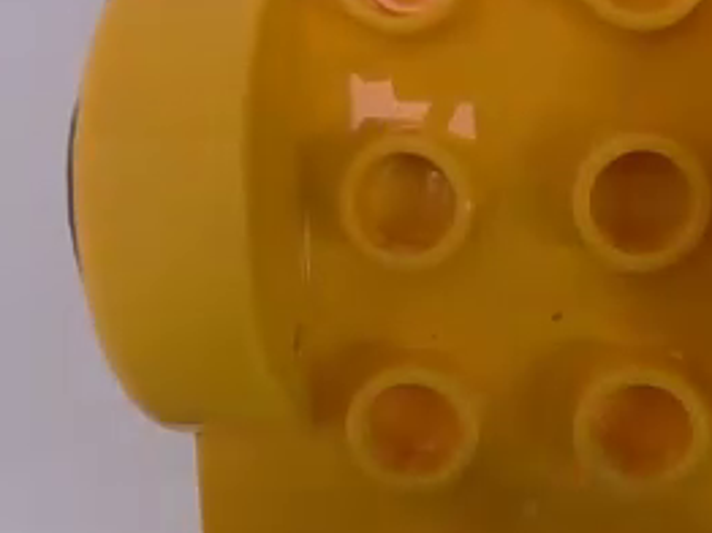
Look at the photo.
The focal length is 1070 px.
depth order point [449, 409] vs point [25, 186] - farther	point [25, 186]
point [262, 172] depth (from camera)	74 mm
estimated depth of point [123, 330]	76 mm
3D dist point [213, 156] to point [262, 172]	4 mm
